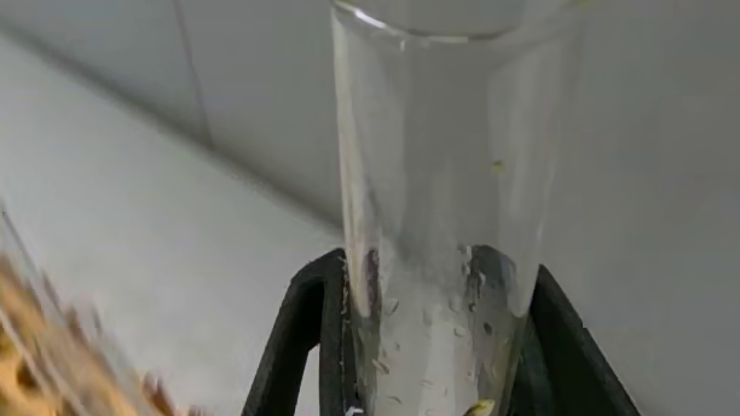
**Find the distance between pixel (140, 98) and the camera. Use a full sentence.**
Pixel (140, 98) appears at a camera distance of 24.1 inches.

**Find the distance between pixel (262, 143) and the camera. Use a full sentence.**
Pixel (262, 143) appears at a camera distance of 20.6 inches.

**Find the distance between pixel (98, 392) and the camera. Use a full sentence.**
Pixel (98, 392) appears at a camera distance of 12.2 inches.

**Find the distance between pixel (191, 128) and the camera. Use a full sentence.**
Pixel (191, 128) appears at a camera distance of 22.8 inches.

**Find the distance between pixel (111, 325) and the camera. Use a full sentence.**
Pixel (111, 325) appears at a camera distance of 17.9 inches.

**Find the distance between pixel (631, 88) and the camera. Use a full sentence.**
Pixel (631, 88) appears at a camera distance of 12.0 inches.

